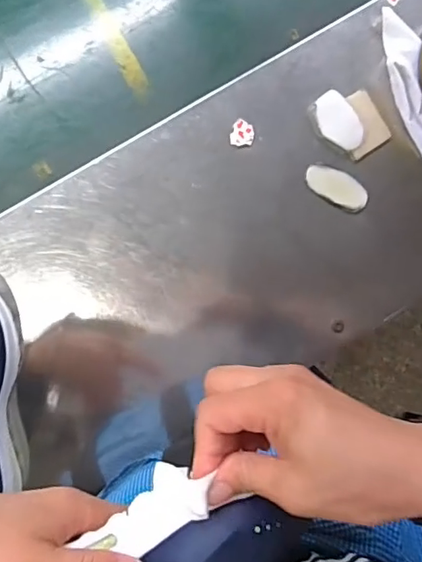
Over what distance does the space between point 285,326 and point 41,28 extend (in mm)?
364

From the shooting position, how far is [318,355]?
20.03 inches

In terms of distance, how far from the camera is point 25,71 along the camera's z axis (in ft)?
1.544

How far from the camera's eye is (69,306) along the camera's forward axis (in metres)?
0.476

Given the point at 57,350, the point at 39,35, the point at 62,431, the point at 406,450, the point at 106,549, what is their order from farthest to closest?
1. the point at 62,431
2. the point at 57,350
3. the point at 39,35
4. the point at 106,549
5. the point at 406,450

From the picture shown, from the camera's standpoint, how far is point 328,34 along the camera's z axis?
0.476 m

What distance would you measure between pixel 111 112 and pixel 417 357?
1034 mm

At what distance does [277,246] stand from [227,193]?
0.069 m

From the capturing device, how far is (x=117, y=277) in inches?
18.80

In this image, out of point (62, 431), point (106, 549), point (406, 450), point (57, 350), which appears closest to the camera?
point (406, 450)

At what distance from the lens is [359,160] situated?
0.492m

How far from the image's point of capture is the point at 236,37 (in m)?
0.497

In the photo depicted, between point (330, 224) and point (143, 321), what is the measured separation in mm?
198

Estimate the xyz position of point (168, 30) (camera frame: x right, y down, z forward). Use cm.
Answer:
(-4.1, -24.3, 48.7)

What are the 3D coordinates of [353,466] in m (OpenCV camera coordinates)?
(0.064, 0.082, 0.246)

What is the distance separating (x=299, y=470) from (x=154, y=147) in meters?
0.313

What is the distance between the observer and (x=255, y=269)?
49.2 cm

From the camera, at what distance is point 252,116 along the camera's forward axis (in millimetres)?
475

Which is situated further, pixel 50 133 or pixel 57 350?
pixel 57 350

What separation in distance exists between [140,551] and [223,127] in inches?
13.47

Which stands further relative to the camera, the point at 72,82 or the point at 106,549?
the point at 72,82

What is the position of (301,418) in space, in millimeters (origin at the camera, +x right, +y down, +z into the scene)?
(41, 63, 252)
